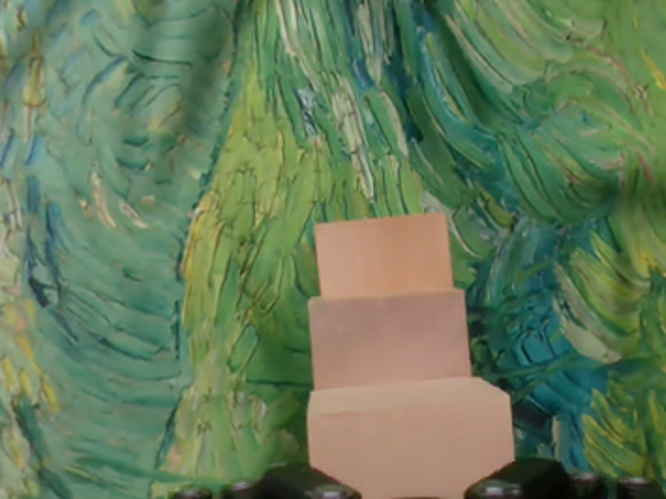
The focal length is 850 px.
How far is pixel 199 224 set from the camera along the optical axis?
419 mm

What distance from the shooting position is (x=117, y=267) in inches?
16.46

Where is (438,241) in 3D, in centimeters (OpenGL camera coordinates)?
(4.5, 0.4, -36.1)

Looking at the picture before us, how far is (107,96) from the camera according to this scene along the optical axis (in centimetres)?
42.1

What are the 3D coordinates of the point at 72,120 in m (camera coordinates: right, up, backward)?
(-0.123, 0.061, -0.421)

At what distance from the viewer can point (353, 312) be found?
303 millimetres

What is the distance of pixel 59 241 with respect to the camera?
418mm

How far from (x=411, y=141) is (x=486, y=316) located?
95mm

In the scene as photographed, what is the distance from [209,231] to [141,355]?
0.066 meters

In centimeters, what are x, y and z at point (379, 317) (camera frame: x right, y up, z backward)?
(1.7, -2.4, -30.3)

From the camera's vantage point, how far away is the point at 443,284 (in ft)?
1.170

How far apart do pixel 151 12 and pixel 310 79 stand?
0.081 m

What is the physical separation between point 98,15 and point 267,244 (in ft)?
0.445

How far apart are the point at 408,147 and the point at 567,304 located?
0.370 feet

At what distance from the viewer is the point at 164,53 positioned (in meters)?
0.417

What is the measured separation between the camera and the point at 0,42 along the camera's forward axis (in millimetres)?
420

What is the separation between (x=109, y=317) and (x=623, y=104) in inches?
10.88

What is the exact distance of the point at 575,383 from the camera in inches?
16.22
